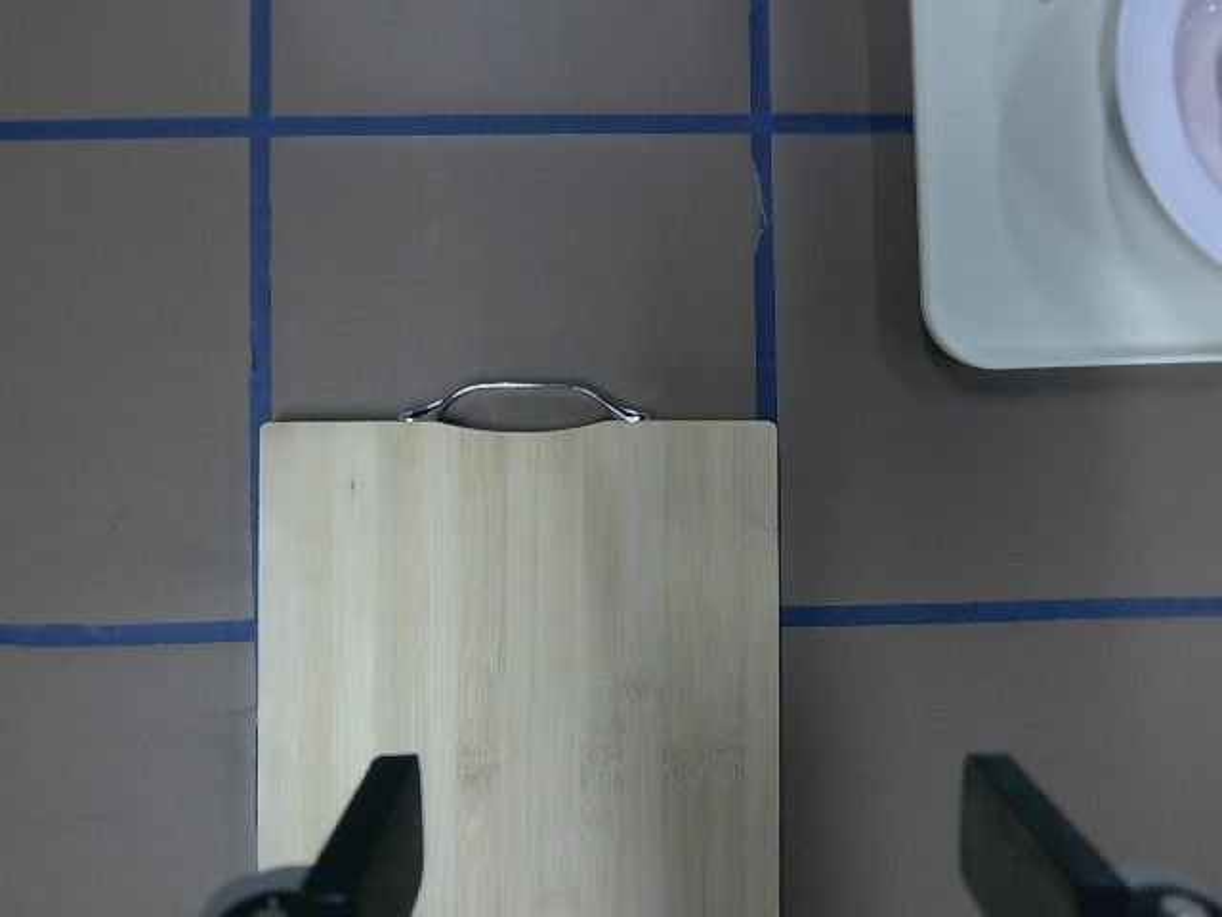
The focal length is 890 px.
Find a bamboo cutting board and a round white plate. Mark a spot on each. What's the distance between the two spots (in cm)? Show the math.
Bamboo cutting board: at (537, 612), depth ≈ 41.4 cm
Round white plate: at (1169, 42), depth ≈ 43.0 cm
Offset across the image ≈ 41.3 cm
Depth offset = 43.0 - 41.4 = 1.6 cm
Straight-line distance = sqrt(offset across the image^2 + depth offset^2) = sqrt(41.3^2 + 1.6^2) = 41.3 cm
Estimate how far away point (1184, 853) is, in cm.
42.3
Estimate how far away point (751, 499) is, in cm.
41.8
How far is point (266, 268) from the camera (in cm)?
42.6
